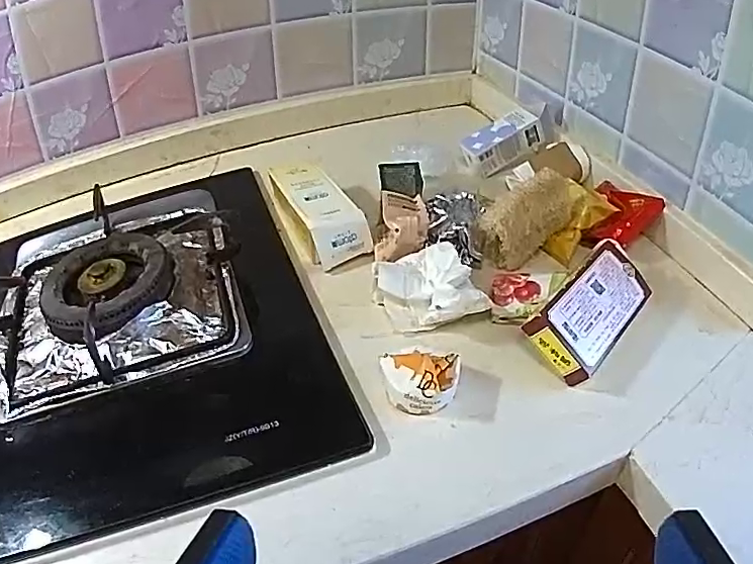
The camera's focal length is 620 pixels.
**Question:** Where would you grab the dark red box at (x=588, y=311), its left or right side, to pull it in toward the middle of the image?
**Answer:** left

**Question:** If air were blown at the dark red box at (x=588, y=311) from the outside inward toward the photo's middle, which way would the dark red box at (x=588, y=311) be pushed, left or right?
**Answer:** left

